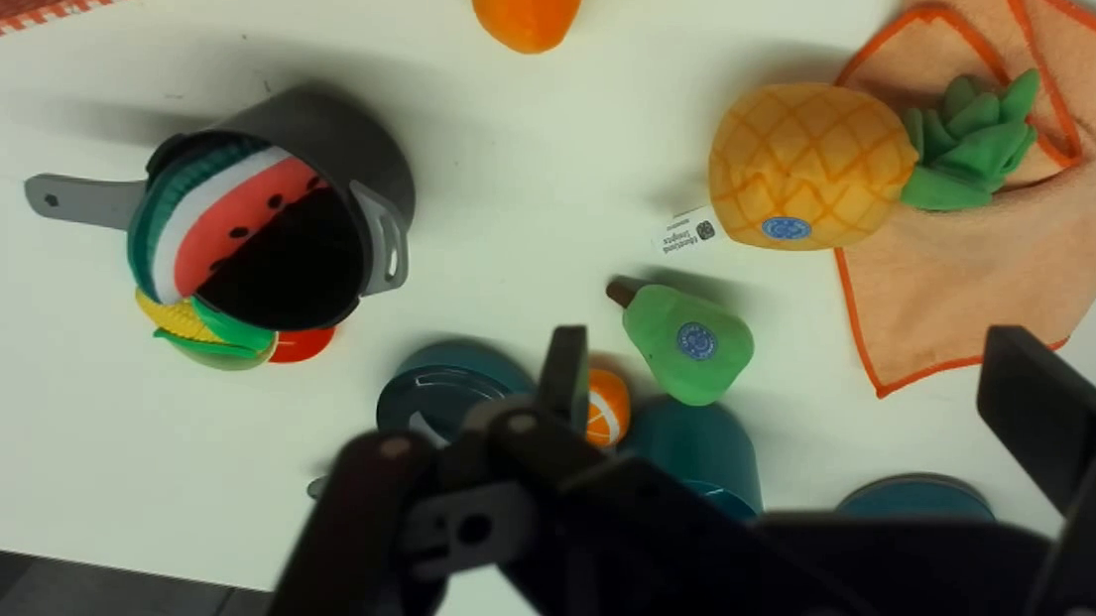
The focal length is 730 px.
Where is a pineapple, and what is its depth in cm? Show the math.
Pixel: (817, 156)
Edge pixels: (709, 172), (1024, 154)
Span in pixels = √((1024 − 709)² + (172 − 154)²) = 316 px
Real span ≈ 14.8 cm
Depth = focal length × real span ÷ span in pixels = 730 × 14.8 ÷ 316 = 34.2 cm
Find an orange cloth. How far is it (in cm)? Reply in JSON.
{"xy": [1007, 262], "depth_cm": 41.5}
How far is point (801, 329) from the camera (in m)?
0.477
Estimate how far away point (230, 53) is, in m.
0.403
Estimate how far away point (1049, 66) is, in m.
0.368
